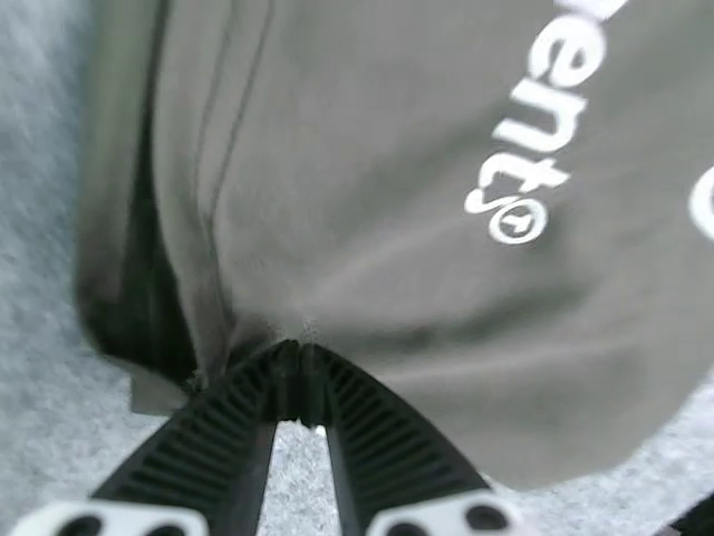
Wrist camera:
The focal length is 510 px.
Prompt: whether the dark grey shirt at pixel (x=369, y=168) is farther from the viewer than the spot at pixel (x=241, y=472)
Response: yep

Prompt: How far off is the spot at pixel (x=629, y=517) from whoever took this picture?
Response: about 19.3 centimetres

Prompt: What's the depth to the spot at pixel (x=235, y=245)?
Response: about 13.3 centimetres

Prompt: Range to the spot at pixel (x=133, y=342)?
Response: about 14.3 centimetres

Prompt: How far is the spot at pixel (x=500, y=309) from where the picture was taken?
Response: about 14.8 centimetres

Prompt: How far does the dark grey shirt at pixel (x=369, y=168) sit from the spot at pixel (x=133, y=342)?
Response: about 8.2 centimetres

